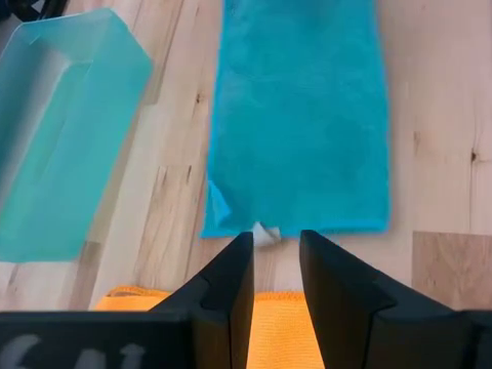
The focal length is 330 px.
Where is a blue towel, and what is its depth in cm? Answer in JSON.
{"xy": [298, 164], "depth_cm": 25.9}
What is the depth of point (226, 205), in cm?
27.5
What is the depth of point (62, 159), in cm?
30.1
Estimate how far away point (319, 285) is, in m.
0.084
